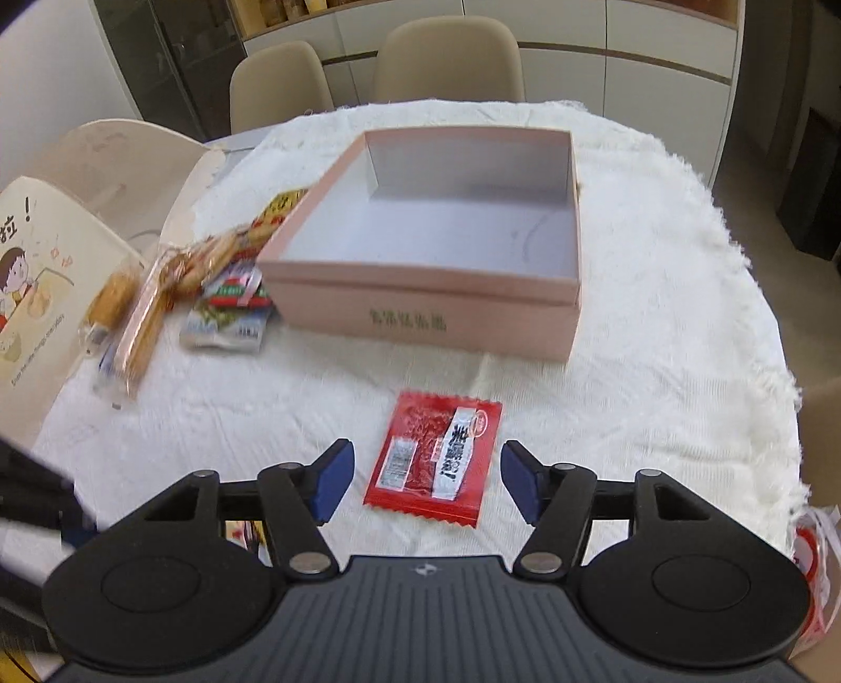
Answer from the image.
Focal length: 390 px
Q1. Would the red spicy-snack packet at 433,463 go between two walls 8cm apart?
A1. yes

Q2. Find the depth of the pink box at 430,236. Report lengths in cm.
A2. 30.4cm

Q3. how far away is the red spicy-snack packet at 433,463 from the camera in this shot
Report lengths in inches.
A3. 7.7in

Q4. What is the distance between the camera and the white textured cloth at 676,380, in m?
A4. 0.201m

